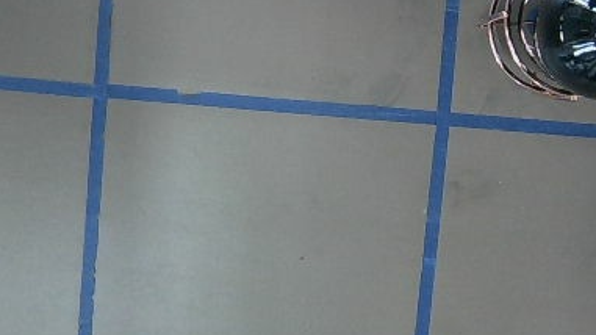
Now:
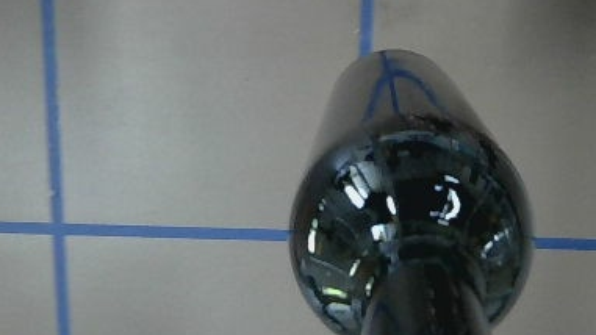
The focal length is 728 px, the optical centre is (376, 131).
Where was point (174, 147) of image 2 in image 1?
[217, 329]
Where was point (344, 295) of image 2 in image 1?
out of view
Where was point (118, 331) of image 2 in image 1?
out of view
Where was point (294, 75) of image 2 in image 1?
[354, 256]
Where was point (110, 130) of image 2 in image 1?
[149, 307]
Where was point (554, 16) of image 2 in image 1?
out of view
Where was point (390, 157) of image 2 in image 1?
moved
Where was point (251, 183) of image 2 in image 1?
out of view
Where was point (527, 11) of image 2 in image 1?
out of view
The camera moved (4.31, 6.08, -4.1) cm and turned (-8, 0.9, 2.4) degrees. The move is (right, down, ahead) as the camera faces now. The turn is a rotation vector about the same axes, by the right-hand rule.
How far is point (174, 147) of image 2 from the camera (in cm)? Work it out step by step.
Match in image 1: (217, 329)
Lens distortion: small
Corrected for the turn = (217, 329) rotated by (8, -0.9, -2.4) degrees = (216, 230)
Disparity in y = 230 - 147 = 83 px
Pixels from centre = 230 - 131 = 99 px
Depth = (focal length * move down - pixels from centre * move ahead) / disparity = (728 * 6.08 - 99 * (-4.1)) / 83 = (4426.24 - (-405.9)) / 83 = 4832.14 / 83 = 58.2 cm
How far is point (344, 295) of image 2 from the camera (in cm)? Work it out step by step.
Match in image 1: out of view, so can't triangulate
Estimated depth ~ 19.3 cm
